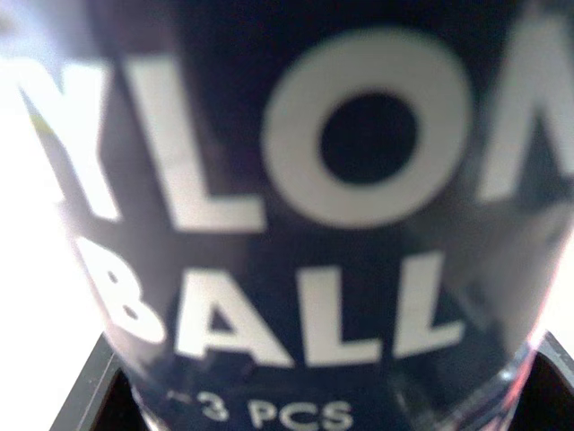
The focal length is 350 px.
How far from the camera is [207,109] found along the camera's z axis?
0.03m

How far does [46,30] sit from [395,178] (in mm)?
36

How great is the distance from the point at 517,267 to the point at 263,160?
36 mm

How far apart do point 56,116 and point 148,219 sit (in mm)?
15

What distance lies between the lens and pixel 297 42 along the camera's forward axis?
2.9 cm

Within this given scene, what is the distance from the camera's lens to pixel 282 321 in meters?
0.04

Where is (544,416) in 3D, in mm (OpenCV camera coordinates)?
(47, 37, 64)

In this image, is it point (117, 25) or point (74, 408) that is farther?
point (74, 408)

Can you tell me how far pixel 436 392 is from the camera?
51 millimetres

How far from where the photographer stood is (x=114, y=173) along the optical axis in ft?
0.12

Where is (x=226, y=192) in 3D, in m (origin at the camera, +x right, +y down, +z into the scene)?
(-0.006, -0.002, 0.036)

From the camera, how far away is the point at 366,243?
0.125 feet

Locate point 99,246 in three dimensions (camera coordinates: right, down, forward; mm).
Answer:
(-25, 4, 45)

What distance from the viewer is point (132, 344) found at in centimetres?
5.3

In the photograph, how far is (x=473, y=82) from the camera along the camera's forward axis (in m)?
0.03

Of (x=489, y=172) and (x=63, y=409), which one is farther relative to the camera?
(x=63, y=409)

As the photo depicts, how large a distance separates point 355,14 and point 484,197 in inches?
0.91

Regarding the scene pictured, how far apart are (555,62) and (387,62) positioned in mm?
18

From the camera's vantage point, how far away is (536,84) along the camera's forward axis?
34 mm

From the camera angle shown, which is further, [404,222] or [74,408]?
[74,408]
